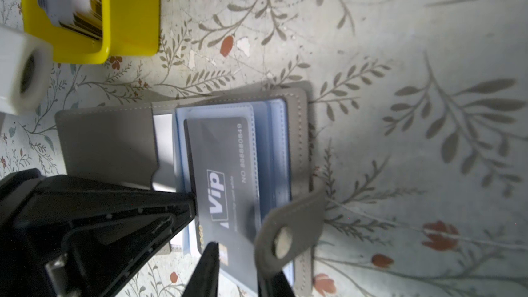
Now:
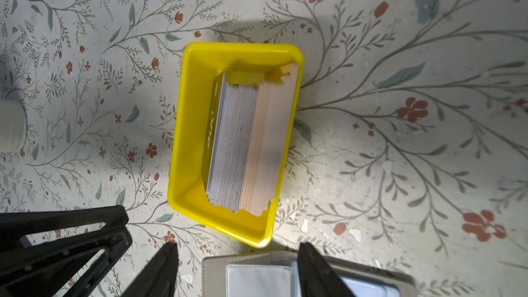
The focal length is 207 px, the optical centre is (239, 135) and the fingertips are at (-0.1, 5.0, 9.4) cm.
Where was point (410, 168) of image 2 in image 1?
out of view
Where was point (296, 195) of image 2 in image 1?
[179, 21]
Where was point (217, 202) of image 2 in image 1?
[57, 20]
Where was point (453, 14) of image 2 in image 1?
out of view
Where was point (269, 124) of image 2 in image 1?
out of view
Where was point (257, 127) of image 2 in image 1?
out of view
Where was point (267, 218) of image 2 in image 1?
[102, 19]
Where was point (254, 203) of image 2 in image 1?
out of view
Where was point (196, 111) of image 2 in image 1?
out of view
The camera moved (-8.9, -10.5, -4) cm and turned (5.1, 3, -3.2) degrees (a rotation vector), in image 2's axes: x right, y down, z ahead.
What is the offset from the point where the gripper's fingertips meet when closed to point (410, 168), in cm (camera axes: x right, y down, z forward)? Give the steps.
Match in image 1: out of view, so can't triangulate
Depth by eye ~ 14.0 cm
Right of the camera ~ 11.7 cm
Down from the camera ~ 2.1 cm
Offset = (right, down, depth) - fingertips = (11.7, 2.1, 14.0) - (-0.1, 5.0, 9.4) = (11.8, -2.9, 4.6) cm
If I closed now, would that point be between the fingertips? no
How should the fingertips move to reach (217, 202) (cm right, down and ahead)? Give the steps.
Match in image 1: (57, 20)
Lens distortion: small
With the camera's turn undone = (57, 20) rotated by (-5.1, -3, 3.2) degrees = (53, 28)
Disparity in y = 28 - 202 = -174 px
Pixels from centre = 28 - 135 = -107 px
Depth = (focal length * move down - pixels from centre * move ahead) / disparity = (207 * (-10.5) - (-107) * (-4)) / (-174) = (-2173.5 - 428) / (-174) = -2601.5 / (-174) = 15.0 cm
Right of the camera ~ -1.5 cm
Down from the camera ~ 4.5 cm
Offset = (right, down, depth) - fingertips = (-1.5, 4.5, 15.0) - (-0.1, 5.0, 9.4) = (-1.4, -0.5, 5.6) cm
If I closed now, would that point be between the fingertips? no
